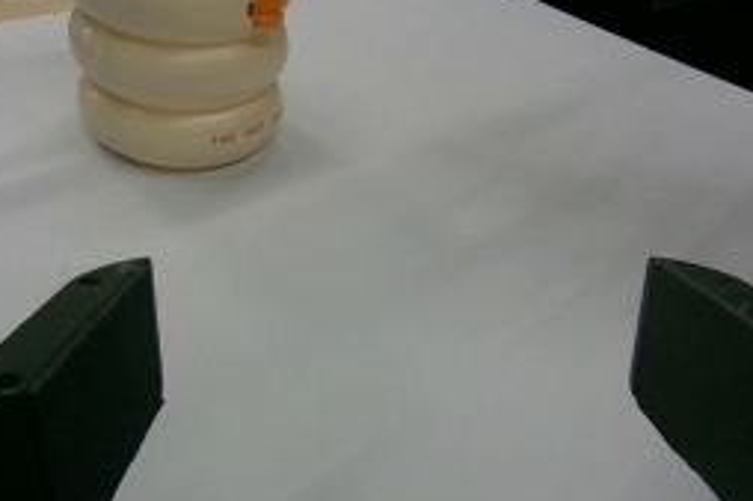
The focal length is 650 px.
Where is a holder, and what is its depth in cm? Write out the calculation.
Position in the image: (176, 34)
Edge pixels: (69, 25), (287, 46)
Apparent size = sqrt((287 - 69)**2 + (46 - 25)**2) = 219 px
True size ~ 9.8 cm
Depth = focal length * true size / apparent size = 650 * 9.8 / 219 = 29.1 cm
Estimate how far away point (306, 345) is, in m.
0.244
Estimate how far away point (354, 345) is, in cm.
24.8
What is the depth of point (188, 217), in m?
0.292
